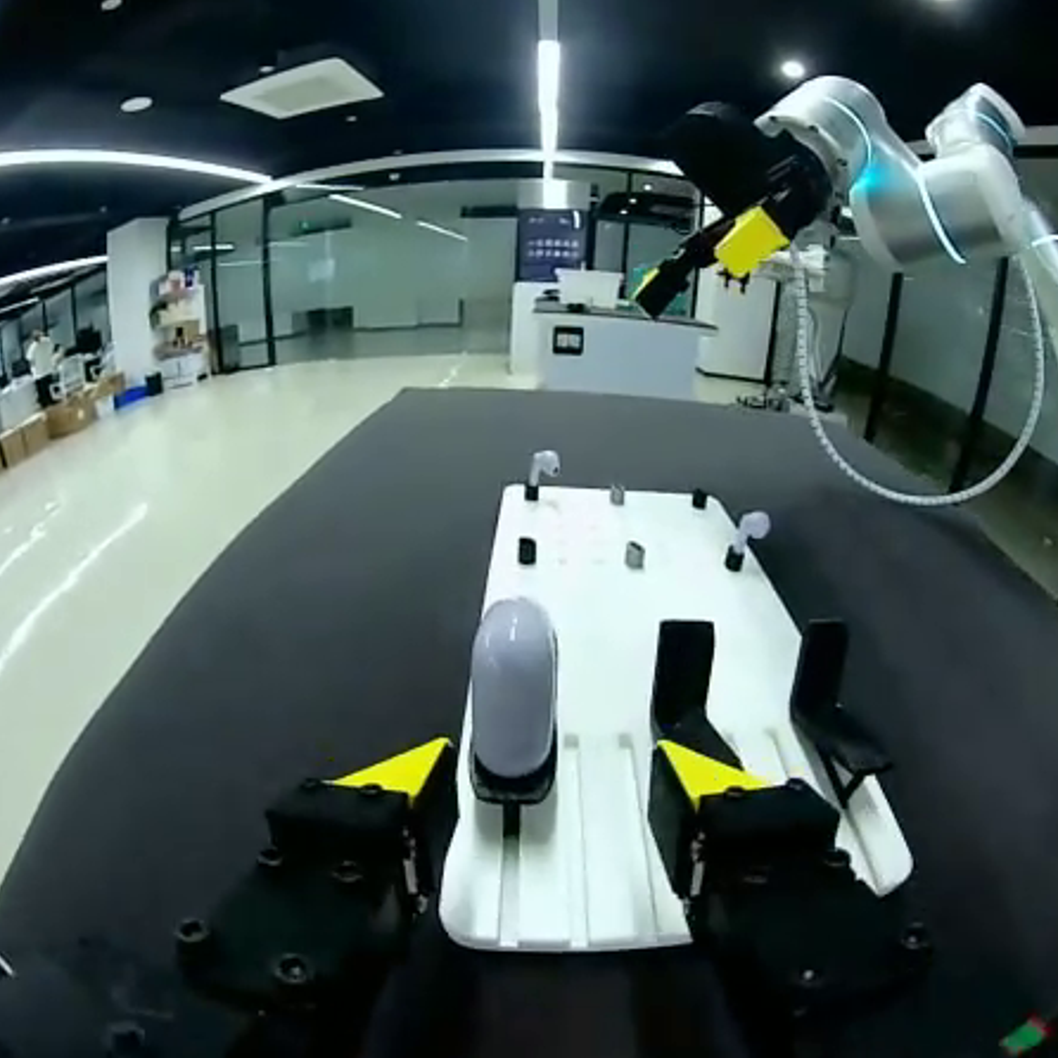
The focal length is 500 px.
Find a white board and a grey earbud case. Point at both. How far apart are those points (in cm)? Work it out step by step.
White board: at (587, 895), depth ≈ 12.0 cm
Grey earbud case: at (511, 691), depth ≈ 12.8 cm
Gap across the image ≈ 6.5 cm
Depth gap = 12.8 - 12.0 = 0.8 cm
Distance = √(gap across the image² + depth gap²) = √(6.5² + 0.8²) = 6.5 cm
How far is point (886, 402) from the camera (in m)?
2.901
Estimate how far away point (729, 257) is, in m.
0.215
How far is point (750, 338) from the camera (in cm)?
418.4
